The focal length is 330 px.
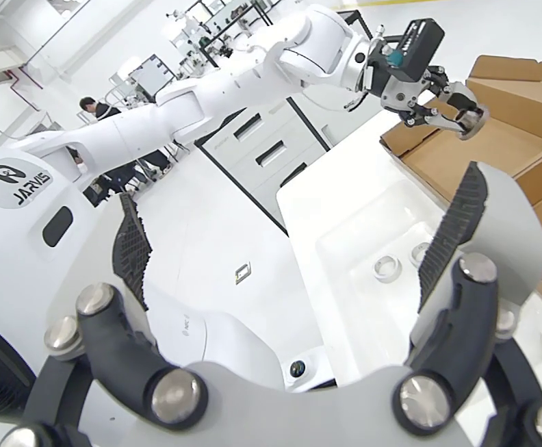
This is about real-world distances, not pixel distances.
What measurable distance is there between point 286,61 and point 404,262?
37.6 centimetres

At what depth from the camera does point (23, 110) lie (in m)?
5.852

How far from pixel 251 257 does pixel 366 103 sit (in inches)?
52.06

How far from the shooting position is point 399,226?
23.93 inches

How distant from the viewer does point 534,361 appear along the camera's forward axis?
352 mm

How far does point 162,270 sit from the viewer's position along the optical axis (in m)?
2.994

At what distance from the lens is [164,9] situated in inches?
209.07

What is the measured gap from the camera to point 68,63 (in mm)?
5625

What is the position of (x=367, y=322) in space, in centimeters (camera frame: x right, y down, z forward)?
(14.7, 15.6, 53.3)

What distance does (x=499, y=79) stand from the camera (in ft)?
2.044

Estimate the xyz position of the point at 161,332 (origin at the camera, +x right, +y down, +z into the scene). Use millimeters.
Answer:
(-153, 149, 497)

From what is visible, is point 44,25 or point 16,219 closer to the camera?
point 16,219

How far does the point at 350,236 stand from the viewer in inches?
26.66

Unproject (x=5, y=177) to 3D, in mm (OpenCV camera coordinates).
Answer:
(-290, -50, 378)

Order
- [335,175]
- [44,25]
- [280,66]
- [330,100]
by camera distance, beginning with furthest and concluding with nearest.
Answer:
1. [44,25]
2. [330,100]
3. [335,175]
4. [280,66]

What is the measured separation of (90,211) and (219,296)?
1.733 metres

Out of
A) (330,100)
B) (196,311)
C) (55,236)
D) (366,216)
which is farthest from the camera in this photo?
(330,100)

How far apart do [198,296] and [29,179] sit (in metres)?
2.025

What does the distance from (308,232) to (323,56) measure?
0.428m

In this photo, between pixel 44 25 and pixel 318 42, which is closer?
pixel 318 42

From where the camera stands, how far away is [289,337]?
1539 mm

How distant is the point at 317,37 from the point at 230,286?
1842mm

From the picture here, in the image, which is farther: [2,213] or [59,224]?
[59,224]
